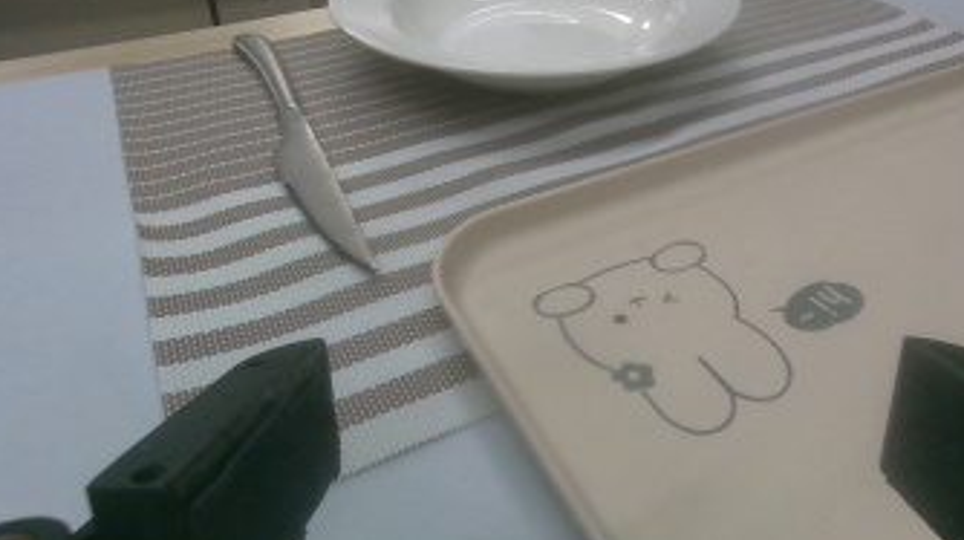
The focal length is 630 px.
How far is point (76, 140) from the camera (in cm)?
28.1
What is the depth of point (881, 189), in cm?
25.6
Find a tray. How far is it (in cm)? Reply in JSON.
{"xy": [685, 301], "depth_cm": 21.0}
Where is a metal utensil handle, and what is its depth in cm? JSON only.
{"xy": [252, 44], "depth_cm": 34.4}
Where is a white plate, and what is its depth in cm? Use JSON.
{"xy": [515, 33], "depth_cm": 35.6}
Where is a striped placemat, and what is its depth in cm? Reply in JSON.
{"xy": [443, 145], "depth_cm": 27.8}
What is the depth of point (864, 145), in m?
0.28
